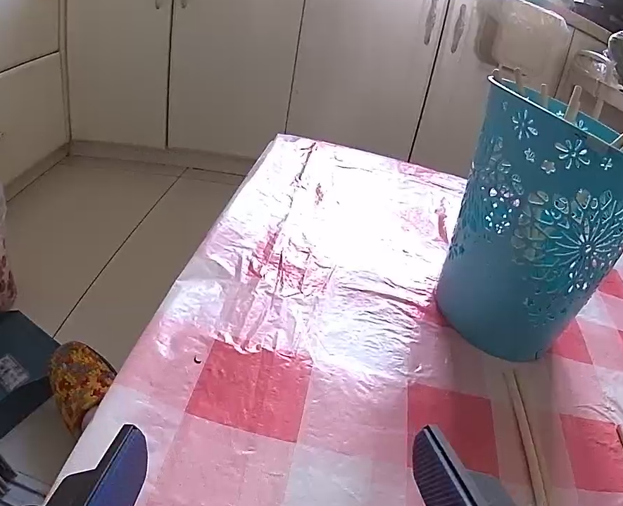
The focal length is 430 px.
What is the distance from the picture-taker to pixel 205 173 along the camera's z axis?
1.365 metres

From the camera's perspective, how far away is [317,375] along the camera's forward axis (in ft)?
0.733

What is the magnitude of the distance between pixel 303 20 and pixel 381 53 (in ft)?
0.741

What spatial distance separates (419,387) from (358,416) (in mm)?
45

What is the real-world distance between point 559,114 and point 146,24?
1.195 metres

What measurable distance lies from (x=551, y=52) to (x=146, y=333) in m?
1.168

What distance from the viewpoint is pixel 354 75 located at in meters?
1.142

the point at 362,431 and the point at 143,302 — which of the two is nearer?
the point at 362,431

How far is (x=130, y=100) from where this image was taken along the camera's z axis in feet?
4.046

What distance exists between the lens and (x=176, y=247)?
1025 millimetres

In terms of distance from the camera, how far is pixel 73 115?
4.154 feet

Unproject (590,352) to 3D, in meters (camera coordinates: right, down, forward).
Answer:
(0.227, 0.070, 0.290)

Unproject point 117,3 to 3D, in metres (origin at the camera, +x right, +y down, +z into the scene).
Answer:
(-0.547, -0.774, 1.048)

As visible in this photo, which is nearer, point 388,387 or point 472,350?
point 388,387

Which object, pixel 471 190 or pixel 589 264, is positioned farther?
pixel 471 190

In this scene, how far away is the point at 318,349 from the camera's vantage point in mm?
240

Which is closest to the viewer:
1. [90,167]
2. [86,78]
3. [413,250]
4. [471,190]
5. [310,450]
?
[310,450]

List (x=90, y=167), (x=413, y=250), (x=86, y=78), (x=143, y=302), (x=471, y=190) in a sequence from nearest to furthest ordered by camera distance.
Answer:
(x=471, y=190), (x=413, y=250), (x=143, y=302), (x=86, y=78), (x=90, y=167)

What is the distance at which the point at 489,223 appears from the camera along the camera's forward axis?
0.789 ft

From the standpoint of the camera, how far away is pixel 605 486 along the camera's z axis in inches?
7.36

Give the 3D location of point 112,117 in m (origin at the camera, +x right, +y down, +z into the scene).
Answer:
(-0.636, -0.464, 1.269)

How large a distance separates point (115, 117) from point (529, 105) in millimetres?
1357

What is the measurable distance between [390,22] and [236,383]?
3.657ft
